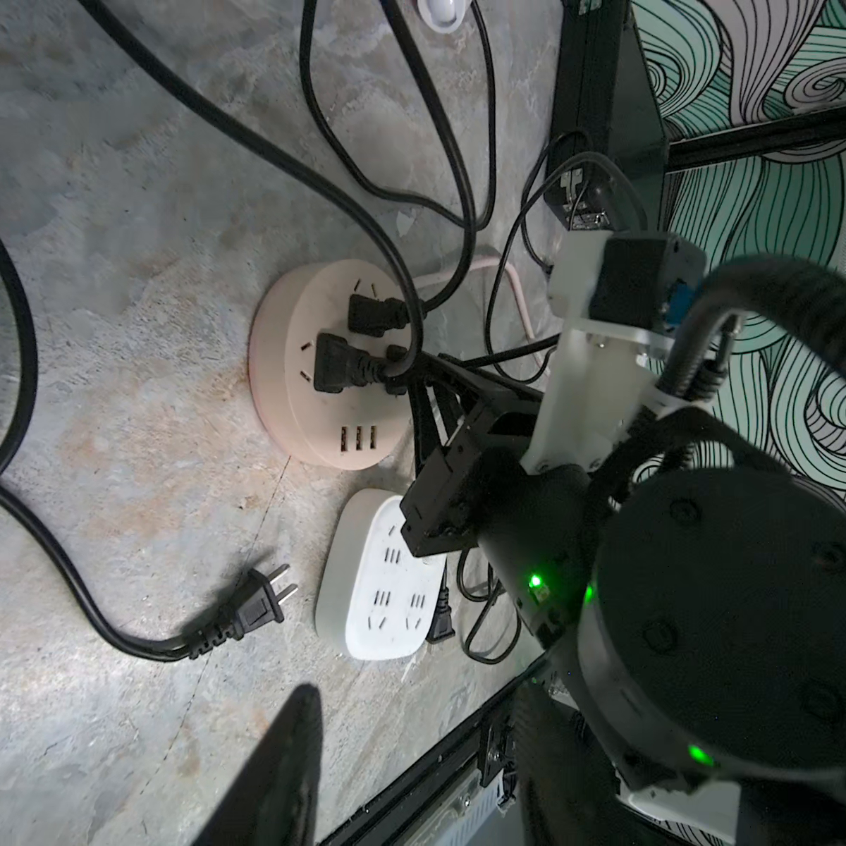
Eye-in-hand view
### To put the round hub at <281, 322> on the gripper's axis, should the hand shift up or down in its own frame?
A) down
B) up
B)

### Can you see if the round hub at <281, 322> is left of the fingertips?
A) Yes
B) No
A)

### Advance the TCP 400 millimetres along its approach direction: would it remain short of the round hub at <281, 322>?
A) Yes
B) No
B)

